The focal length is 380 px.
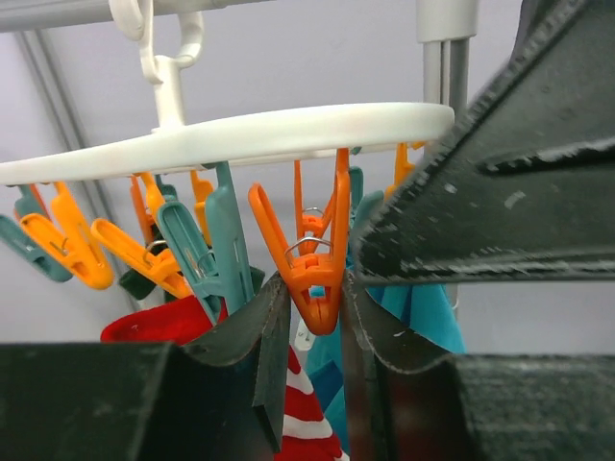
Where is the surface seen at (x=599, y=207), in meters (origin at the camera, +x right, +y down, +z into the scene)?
(0.054, -0.004, 0.070)

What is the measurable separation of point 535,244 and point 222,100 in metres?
0.50

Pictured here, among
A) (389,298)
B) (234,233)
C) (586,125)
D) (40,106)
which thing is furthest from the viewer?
(40,106)

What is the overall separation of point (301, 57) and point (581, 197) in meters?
0.43

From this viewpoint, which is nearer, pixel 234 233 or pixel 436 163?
pixel 436 163

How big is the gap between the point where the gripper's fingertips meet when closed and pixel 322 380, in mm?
116

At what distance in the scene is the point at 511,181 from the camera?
7.4 centimetres

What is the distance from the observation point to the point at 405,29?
1.315ft

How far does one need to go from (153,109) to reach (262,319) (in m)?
0.55

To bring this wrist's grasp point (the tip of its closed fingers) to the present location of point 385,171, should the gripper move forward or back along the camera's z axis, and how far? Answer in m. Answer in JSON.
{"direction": "forward", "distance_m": 0.329}

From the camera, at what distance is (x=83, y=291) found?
70.4 centimetres

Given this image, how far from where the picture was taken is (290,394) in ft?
0.52

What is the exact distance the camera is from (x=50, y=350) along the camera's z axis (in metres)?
0.03

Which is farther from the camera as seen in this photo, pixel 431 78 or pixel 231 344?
pixel 431 78

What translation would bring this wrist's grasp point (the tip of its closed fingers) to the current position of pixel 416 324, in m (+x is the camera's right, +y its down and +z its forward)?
(0.060, 0.036, 0.071)

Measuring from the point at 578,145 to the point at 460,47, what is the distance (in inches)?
4.34

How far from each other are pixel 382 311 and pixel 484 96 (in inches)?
2.26

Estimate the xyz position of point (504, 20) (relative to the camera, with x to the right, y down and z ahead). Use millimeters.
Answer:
(192, -211, 372)

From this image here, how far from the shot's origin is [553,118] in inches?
2.79

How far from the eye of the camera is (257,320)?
0.09m

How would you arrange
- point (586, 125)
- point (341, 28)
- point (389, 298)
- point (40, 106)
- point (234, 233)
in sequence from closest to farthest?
point (586, 125)
point (234, 233)
point (389, 298)
point (341, 28)
point (40, 106)

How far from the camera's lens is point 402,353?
7.1 centimetres

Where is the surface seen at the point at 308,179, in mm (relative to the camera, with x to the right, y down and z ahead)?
(-5, -72, 521)

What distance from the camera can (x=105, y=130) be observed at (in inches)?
23.90

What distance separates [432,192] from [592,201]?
29mm

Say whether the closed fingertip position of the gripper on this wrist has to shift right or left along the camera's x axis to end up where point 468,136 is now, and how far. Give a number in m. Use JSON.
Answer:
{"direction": "right", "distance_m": 0.030}
